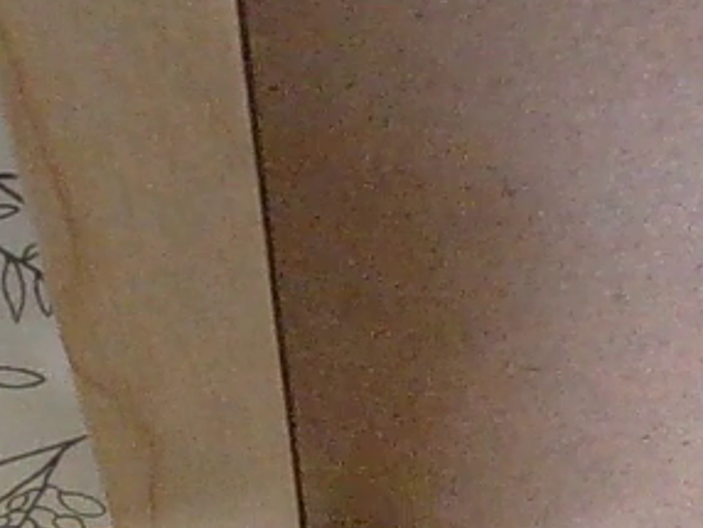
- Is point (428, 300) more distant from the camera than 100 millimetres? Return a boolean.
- false
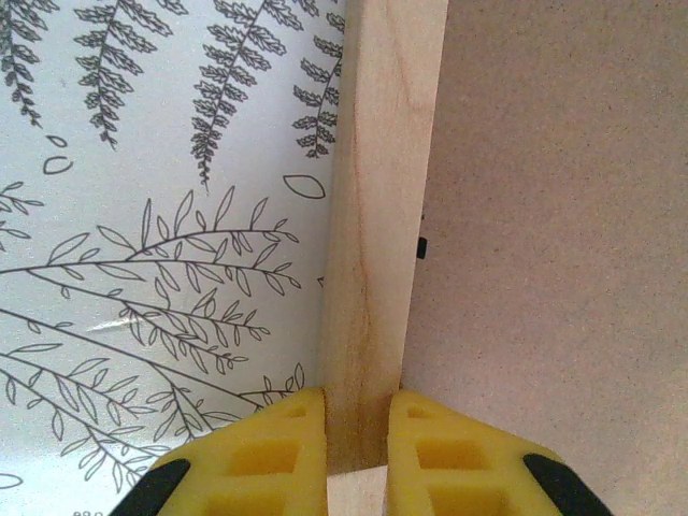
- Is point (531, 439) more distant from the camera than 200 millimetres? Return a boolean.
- false
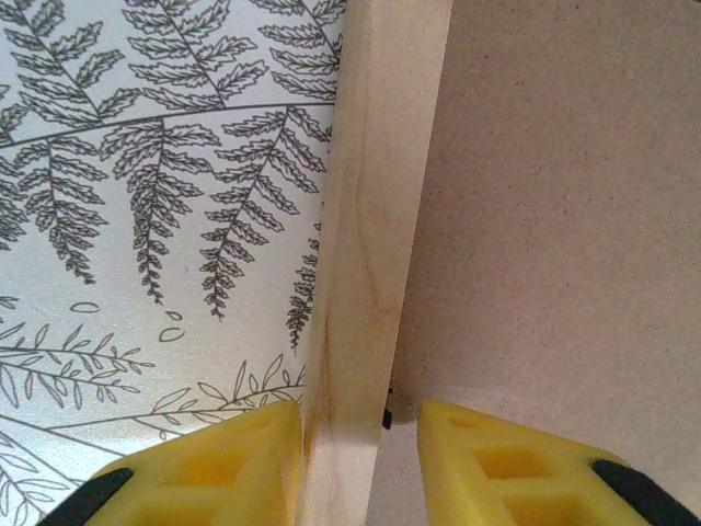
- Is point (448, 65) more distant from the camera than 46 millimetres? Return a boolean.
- true
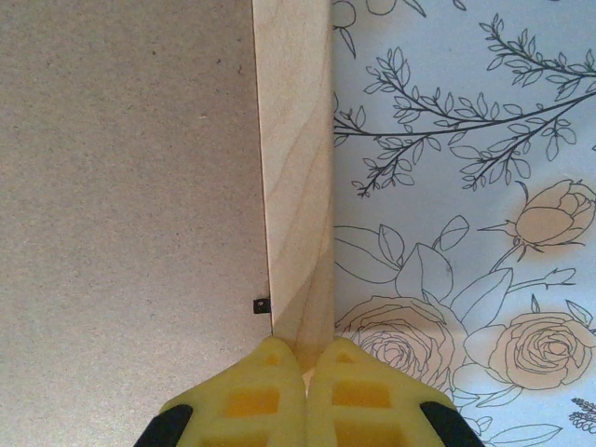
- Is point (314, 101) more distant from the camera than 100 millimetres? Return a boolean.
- false
